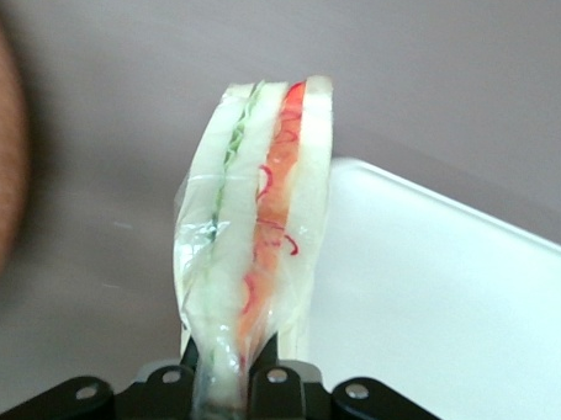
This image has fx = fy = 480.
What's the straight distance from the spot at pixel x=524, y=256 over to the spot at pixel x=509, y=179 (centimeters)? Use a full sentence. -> The 3D distance between the spot at pixel x=524, y=256 and the spot at pixel x=509, y=179 comes to 5.4 centimetres.
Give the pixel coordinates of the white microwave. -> I don't see any white microwave in this image.
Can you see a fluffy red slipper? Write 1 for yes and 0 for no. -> 0
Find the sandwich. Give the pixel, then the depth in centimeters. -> x=253, y=242, 14.3 centimetres
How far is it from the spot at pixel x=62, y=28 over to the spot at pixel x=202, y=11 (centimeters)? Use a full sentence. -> The segment joining the spot at pixel x=62, y=28 and the spot at pixel x=202, y=11 has a length of 8.6 centimetres.
